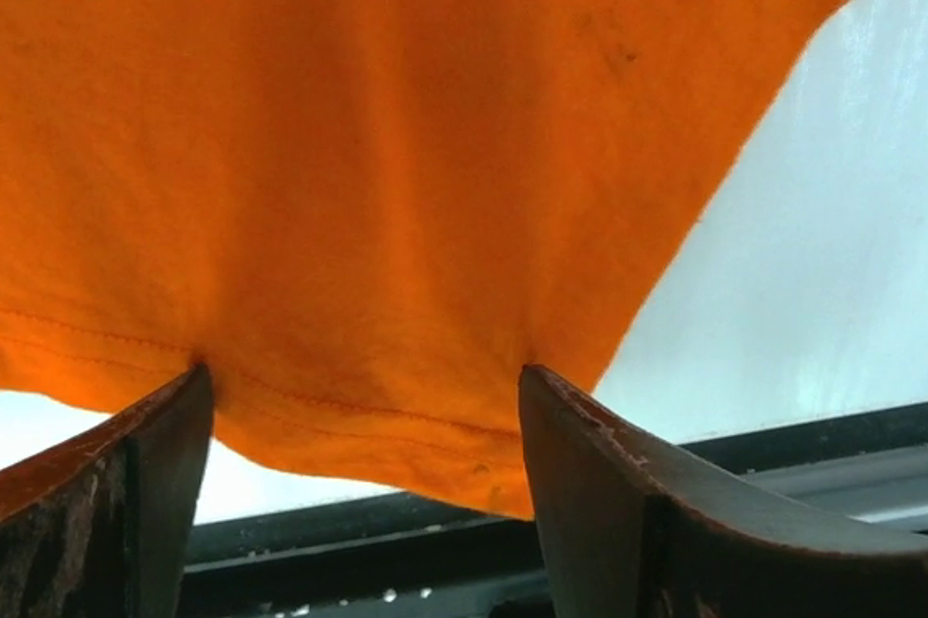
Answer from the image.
Prompt: Determine how far the end effector tips are from the orange t-shirt at 306,136. Reply in plain English.
Response: About 5.4 centimeters.

